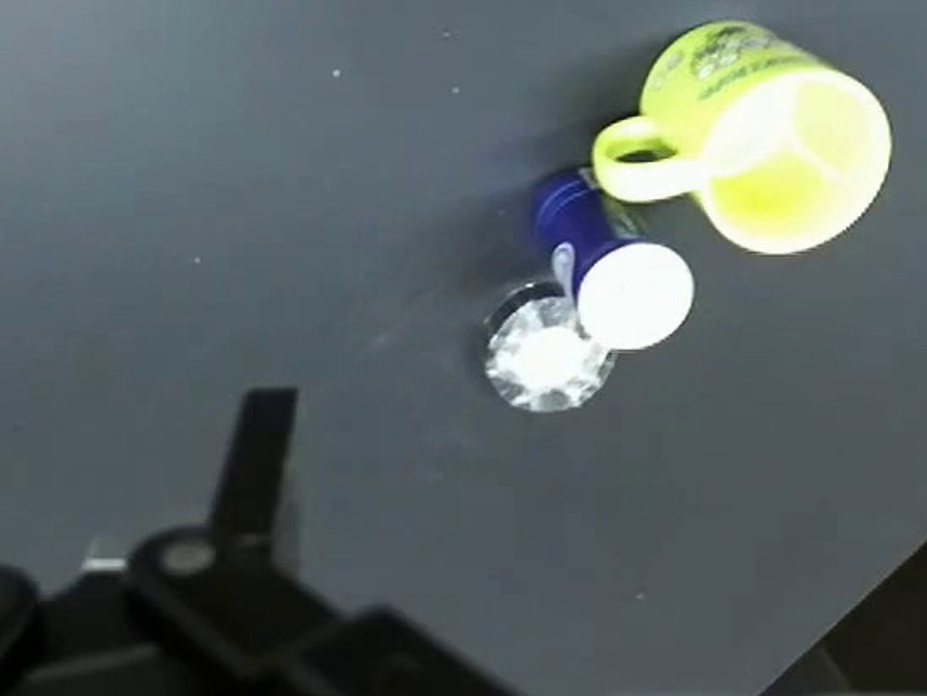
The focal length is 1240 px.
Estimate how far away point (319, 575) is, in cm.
73.8
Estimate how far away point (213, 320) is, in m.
0.655
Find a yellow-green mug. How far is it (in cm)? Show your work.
Pixel: (762, 134)
Edges: (642, 94), (880, 188)
Apparent size = √((880 - 642)² + (188 - 94)²) = 256 px
Real size ≈ 12.0 cm
Depth = focal length × real size / apparent size = 1240 × 12.0 / 256 = 58.1 cm
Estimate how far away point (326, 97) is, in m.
0.611
